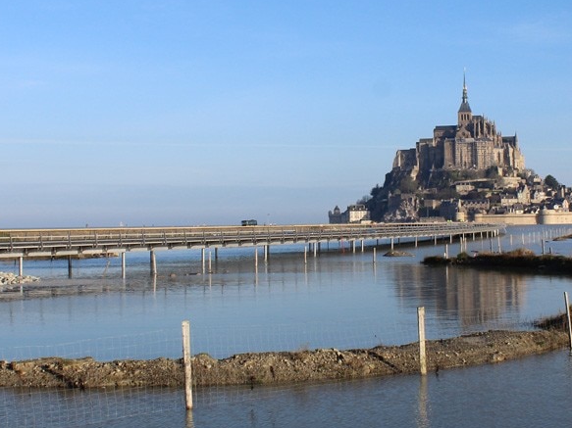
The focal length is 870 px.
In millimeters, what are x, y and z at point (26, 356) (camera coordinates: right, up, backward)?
(-8355, -4623, -29242)

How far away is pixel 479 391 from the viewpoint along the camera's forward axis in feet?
72.3

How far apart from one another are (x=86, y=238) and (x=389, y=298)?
36868mm

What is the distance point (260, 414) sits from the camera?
2026cm

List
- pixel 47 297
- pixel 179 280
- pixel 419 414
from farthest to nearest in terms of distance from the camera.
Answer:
pixel 179 280, pixel 47 297, pixel 419 414

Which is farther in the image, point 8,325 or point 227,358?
point 8,325

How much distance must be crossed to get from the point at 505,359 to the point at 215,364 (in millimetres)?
8605

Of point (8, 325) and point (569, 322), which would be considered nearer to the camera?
point (569, 322)

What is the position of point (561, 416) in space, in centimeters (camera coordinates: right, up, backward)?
(617, -454, -1951)

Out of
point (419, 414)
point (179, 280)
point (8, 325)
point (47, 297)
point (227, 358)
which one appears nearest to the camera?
point (419, 414)

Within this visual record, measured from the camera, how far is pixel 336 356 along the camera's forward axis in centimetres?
2451

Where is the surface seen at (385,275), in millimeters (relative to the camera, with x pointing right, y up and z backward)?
(7661, -4750, -67198)

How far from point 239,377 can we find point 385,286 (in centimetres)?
3471

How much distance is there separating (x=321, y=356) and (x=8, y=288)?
37.7 meters

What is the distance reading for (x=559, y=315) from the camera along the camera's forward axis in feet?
107

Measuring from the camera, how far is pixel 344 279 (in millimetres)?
64074

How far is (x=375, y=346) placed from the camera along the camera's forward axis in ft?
95.2

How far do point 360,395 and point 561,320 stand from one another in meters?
12.3

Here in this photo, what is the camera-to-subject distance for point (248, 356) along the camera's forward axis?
24.5 metres

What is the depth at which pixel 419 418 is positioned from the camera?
19.6 m

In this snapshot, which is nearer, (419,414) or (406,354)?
(419,414)

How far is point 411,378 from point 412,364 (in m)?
0.91

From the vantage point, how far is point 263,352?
2676 cm
